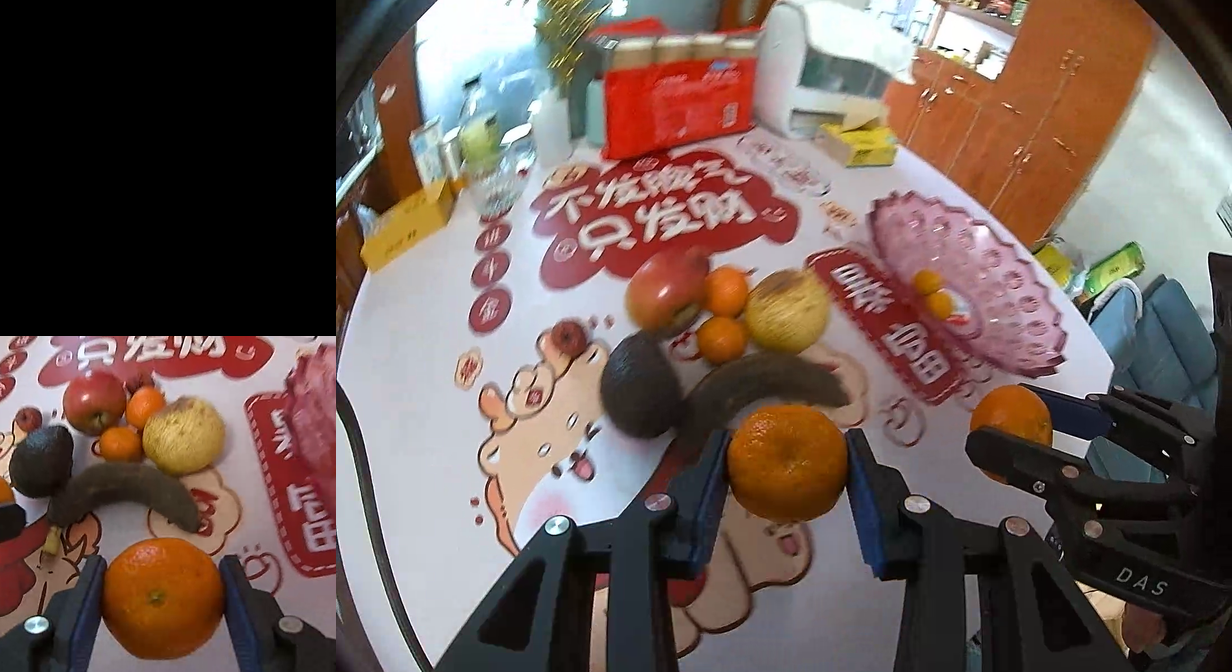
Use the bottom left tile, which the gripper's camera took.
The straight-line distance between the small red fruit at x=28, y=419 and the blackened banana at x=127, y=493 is 15.5 centimetres.
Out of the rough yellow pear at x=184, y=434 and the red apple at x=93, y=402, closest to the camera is the rough yellow pear.
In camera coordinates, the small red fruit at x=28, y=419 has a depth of 33.1 centimetres.
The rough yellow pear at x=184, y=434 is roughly 7.2 centimetres across.
